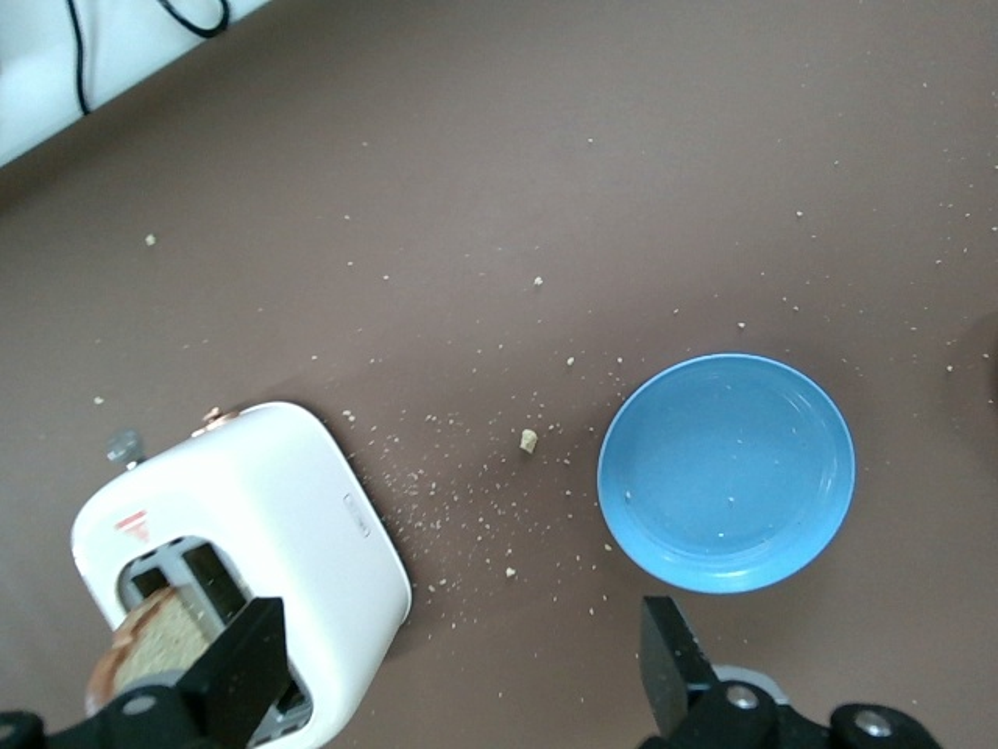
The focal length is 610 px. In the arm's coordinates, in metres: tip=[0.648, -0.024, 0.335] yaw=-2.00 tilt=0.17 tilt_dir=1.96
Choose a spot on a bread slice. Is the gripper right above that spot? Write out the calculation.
Bread slice: pixel (158, 638)
Going straight down, the gripper lands at: (541, 367)
Offset right in the picture ≈ -0.222 m
Offset up in the picture ≈ -0.131 m
Picture right, in the arm's axes = (cos(yaw), sin(yaw)) = (cos(-2.00), sin(-2.00)) = (-0.416, -0.909)
Picture up, in the arm's axes = (-sin(yaw), cos(yaw)) = (0.909, -0.416)
Move = offset right × picture right + offset up × picture up = -0.222 × (-0.416, -0.909) + (-0.131) × (0.909, -0.416) = (-0.027, 0.256) m
Target = tip + move = (0.648, -0.024) + (-0.027, 0.256) = (0.621, 0.232) m
Distance to move = √((-0.027)² + 0.256²) = 0.257 m
Lined up (within 0.02 m)? 0.257 ≥ 0.02, so no
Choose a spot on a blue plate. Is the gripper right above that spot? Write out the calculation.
Blue plate: pixel (725, 476)
Going straight down, the gripper lands at: (541, 367)
Offset right in the picture ≈ 0.151 m
Offset up in the picture ≈ -0.089 m
Picture right, in the arm's axes = (cos(yaw), sin(yaw)) = (cos(-2.00), sin(-2.00)) = (-0.416, -0.909)
Picture up, in the arm's axes = (-sin(yaw), cos(yaw)) = (0.909, -0.416)
Move = offset right × picture right + offset up × picture up = 0.151 × (-0.416, -0.909) + (-0.089) × (0.909, -0.416) = (-0.144, -0.100) m
Target = tip + move = (0.648, -0.024) + (-0.144, -0.100) = (0.504, -0.124) m
Distance to move = √((-0.144)² + (-0.100)²) = 0.175 m
Lined up (within 0.02 m)? 0.175 ≥ 0.02, so no
